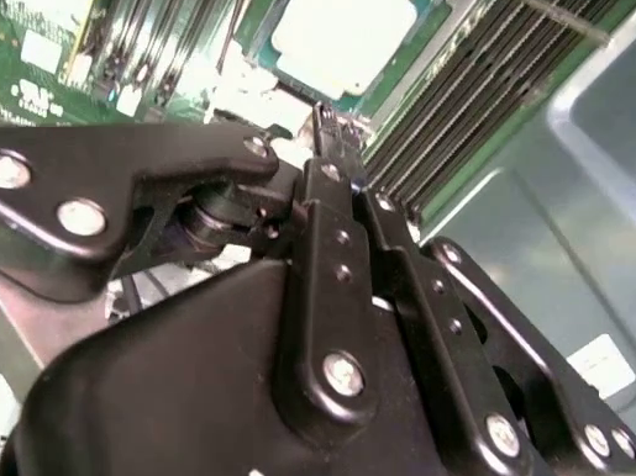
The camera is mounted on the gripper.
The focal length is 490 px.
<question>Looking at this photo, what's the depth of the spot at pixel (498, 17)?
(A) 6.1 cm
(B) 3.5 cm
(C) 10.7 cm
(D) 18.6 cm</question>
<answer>(D) 18.6 cm</answer>
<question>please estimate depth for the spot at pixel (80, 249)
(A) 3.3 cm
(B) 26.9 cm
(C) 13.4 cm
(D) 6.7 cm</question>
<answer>(D) 6.7 cm</answer>
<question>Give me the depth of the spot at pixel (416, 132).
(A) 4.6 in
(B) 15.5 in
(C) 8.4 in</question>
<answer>(C) 8.4 in</answer>
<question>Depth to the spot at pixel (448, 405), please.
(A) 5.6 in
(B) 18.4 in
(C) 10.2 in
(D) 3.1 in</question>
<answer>(D) 3.1 in</answer>
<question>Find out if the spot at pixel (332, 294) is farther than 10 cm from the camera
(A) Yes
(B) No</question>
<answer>(B) No</answer>
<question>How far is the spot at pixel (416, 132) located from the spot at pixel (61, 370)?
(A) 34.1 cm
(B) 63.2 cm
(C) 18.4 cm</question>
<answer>(C) 18.4 cm</answer>
